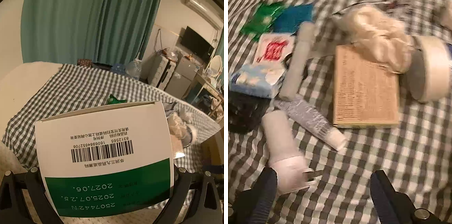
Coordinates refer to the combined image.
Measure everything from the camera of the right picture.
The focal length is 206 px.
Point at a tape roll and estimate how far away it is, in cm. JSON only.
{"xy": [433, 69], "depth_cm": 20.0}
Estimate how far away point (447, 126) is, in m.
0.231
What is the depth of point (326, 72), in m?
0.274
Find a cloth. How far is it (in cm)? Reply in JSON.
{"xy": [424, 156], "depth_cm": 22.3}
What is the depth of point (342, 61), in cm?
25.5
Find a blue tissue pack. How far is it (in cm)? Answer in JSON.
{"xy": [257, 79], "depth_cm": 26.1}
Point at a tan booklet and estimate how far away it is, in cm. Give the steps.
Pixel: (365, 89)
Endpoints: (334, 85), (399, 88)
Apparent size = √((399 - 334)² + (88 - 85)²) = 65 px
True size ≈ 7.9 cm
Distance = focal length · true size / apparent size = 206 · 7.9 / 65 = 25.0 cm
